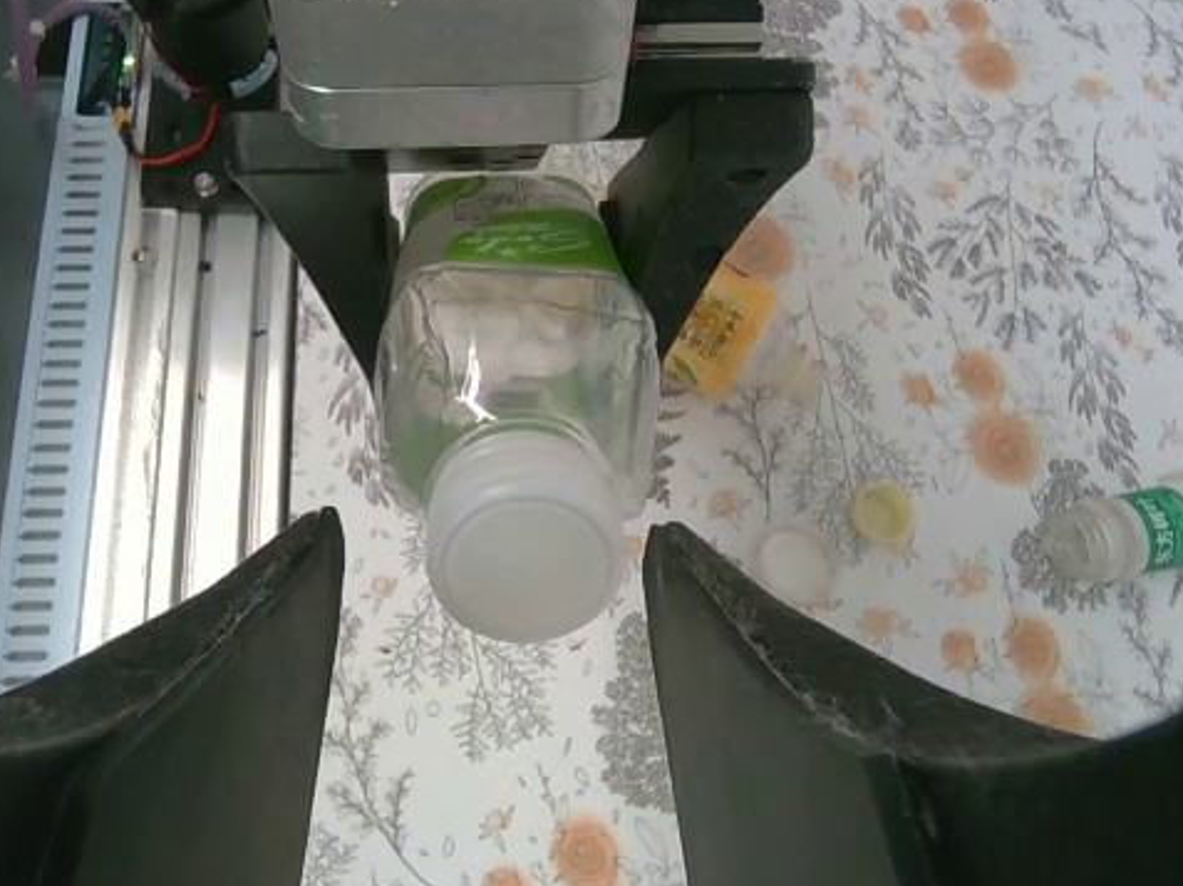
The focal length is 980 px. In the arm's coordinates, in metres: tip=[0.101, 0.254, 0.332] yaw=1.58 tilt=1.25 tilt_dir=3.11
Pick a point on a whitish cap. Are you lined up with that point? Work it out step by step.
Whitish cap: at (524, 567)
Where the gripper would land if lowered vertically: (491, 541)
Gap right in the picture ≈ 0.006 m
Gap up in the picture ≈ -0.003 m
Picture right, in the arm's axes = (cos(yaw), sin(yaw)) = (cos(1.58), sin(1.58)) = (-0.009, 1.000)
Picture up, in the arm's axes = (-sin(yaw), cos(yaw)) = (-1.000, -0.009)
Move = gap right × picture right + gap up × picture up = 0.006 × (-0.009, 1.000) + (-0.003) × (-1.000, -0.009) = (0.003, 0.006) m
Target = tip + move = (0.101, 0.254) + (0.003, 0.006) = (0.104, 0.260) m
Length of the move = √(0.003² + 0.006²) = 0.007 m
Lined up (within 0.02 m)? 0.007 < 0.02, so yes
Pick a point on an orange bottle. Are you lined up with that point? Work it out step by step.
Orange bottle: at (722, 333)
Where the gripper would land if lowered vertically: (491, 541)
Gap right in the picture ≈ 0.137 m
Gap up in the picture ≈ 0.174 m
Picture right, in the arm's axes = (cos(yaw), sin(yaw)) = (cos(1.58), sin(1.58)) = (-0.009, 1.000)
Picture up, in the arm's axes = (-sin(yaw), cos(yaw)) = (-1.000, -0.009)
Move = gap right × picture right + gap up × picture up = 0.137 × (-0.009, 1.000) + 0.174 × (-1.000, -0.009) = (-0.175, 0.135) m
Target = tip + move = (0.101, 0.254) + (-0.175, 0.135) = (-0.074, 0.389) m
Length of the move = √((-0.175)² + 0.135²) = 0.221 m
Lined up (within 0.02 m)? 0.221 ≥ 0.02, so no
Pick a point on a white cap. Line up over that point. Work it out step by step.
White cap: at (792, 554)
Where the gripper would land if lowered vertically: (491, 541)
Gap right in the picture ≈ 0.185 m
Gap up in the picture ≈ 0.082 m
Picture right, in the arm's axes = (cos(yaw), sin(yaw)) = (cos(1.58), sin(1.58)) = (-0.009, 1.000)
Picture up, in the arm's axes = (-sin(yaw), cos(yaw)) = (-1.000, -0.009)
Move = gap right × picture right + gap up × picture up = 0.185 × (-0.009, 1.000) + 0.082 × (-1.000, -0.009) = (-0.084, 0.184) m
Target = tip + move = (0.101, 0.254) + (-0.084, 0.184) = (0.017, 0.438) m
Length of the move = √((-0.084)² + 0.184²) = 0.202 m
Lined up to begin with (within 0.02 m)? 0.202 ≥ 0.02, so no
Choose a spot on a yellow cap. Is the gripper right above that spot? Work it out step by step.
Yellow cap: at (884, 512)
Where the gripper would land if lowered vertically: (491, 541)
Gap right in the picture ≈ 0.237 m
Gap up in the picture ≈ 0.106 m
Picture right, in the arm's axes = (cos(yaw), sin(yaw)) = (cos(1.58), sin(1.58)) = (-0.009, 1.000)
Picture up, in the arm's axes = (-sin(yaw), cos(yaw)) = (-1.000, -0.009)
Move = gap right × picture right + gap up × picture up = 0.237 × (-0.009, 1.000) + 0.106 × (-1.000, -0.009) = (-0.108, 0.236) m
Target = tip + move = (0.101, 0.254) + (-0.108, 0.236) = (-0.007, 0.490) m
Length of the move = √((-0.108)² + 0.236²) = 0.260 m
Lined up (within 0.02 m)? 0.260 ≥ 0.02, so no
